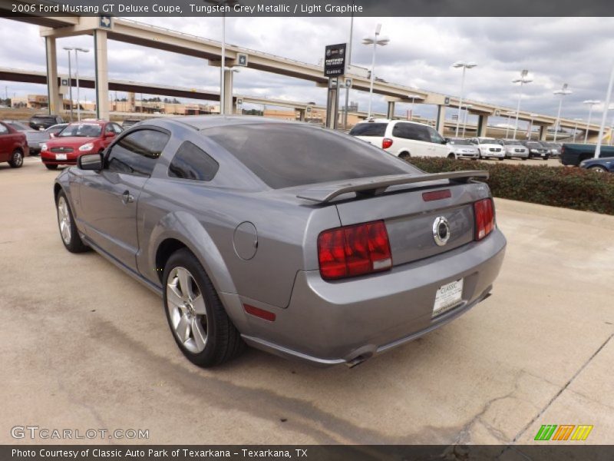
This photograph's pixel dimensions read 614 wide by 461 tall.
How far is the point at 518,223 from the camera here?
7.38 metres

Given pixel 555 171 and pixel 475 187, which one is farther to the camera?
pixel 555 171

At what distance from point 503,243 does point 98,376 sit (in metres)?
2.72

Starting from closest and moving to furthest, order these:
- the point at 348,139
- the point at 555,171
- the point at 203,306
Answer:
the point at 203,306 < the point at 348,139 < the point at 555,171

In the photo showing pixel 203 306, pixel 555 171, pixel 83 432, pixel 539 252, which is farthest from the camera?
pixel 555 171

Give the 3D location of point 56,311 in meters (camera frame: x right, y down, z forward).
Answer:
(-1.98, 0.64, 3.65)

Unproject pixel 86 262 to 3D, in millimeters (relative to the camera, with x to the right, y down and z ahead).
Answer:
(-2313, 334, 4848)

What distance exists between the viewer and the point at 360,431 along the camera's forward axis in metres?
2.35

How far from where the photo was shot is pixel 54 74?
4853 cm

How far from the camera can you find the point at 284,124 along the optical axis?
361 centimetres

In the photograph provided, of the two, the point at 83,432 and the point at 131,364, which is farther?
the point at 131,364

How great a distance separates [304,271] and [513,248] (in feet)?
15.0

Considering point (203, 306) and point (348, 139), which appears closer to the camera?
point (203, 306)

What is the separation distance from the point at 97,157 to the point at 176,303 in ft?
6.35

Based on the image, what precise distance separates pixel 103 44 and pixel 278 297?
152 ft

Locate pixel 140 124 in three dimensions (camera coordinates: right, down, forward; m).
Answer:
(-1.39, -0.88, 3.85)

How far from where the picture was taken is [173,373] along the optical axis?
9.31ft

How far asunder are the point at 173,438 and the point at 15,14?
46.6m

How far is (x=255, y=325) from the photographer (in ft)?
8.07

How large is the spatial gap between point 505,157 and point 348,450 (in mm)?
35726

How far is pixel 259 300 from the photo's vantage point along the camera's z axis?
2379 mm

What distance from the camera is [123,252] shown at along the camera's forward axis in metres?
3.67

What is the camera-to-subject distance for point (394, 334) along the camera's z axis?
94.0 inches
